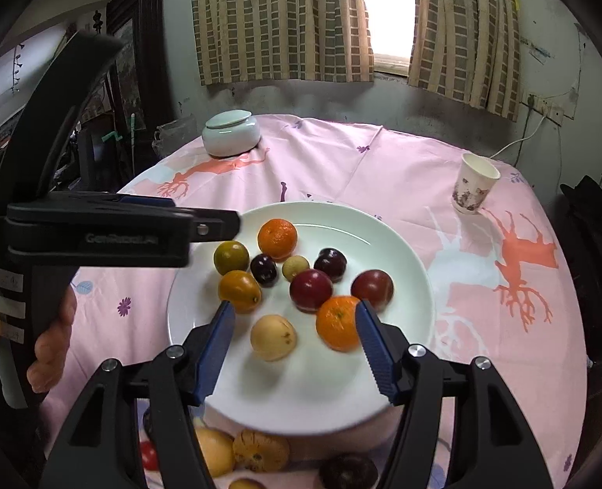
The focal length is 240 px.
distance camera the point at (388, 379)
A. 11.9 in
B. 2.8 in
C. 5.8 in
B
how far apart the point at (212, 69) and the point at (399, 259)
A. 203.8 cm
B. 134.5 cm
B
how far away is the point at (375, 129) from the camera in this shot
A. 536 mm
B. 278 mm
A
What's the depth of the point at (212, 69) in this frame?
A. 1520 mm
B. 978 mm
B
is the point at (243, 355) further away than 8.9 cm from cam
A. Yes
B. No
A
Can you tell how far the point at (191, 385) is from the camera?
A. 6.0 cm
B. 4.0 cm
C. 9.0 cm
A
